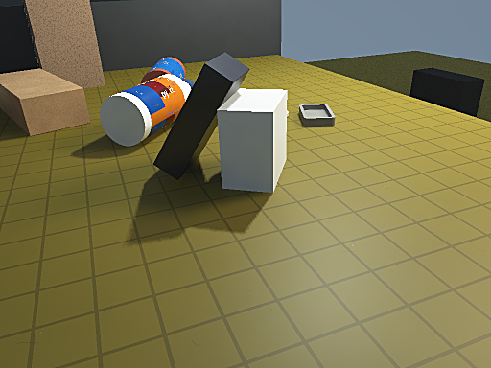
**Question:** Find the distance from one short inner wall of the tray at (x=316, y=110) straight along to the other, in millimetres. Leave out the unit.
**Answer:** 64

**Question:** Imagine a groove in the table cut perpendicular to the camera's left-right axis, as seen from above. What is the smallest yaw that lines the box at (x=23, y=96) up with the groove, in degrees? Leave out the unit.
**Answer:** 39

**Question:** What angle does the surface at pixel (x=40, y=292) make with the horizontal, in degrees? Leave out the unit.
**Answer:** 0

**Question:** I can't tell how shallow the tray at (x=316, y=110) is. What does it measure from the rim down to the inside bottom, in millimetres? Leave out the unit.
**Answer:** 8

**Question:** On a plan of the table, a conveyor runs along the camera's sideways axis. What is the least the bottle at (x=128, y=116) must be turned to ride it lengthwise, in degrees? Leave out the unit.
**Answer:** 71

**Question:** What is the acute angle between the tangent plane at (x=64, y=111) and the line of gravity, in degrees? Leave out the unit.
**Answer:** 0

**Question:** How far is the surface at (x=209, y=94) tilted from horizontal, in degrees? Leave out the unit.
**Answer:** 90

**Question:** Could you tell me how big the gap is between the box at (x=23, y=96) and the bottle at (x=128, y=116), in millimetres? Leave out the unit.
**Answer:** 81

